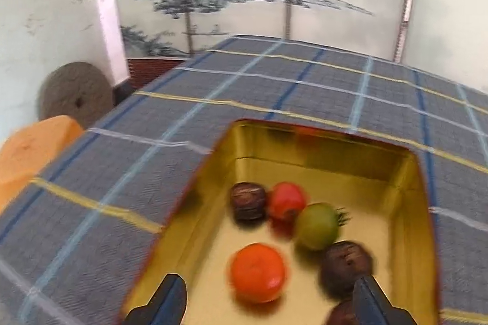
Operator: From the camera's point of view, which is nearer: the orange plastic stool located at (34, 146) or the green fruit located at (318, 223)?
Robot: the green fruit
Operator: Confirm or deny: the orange fruit located at (257, 266) is wider than 20 millimeters.
Robot: yep
Operator: depth of the orange fruit located at (257, 266)
I need it in millimeters.
Robot: 182 millimeters
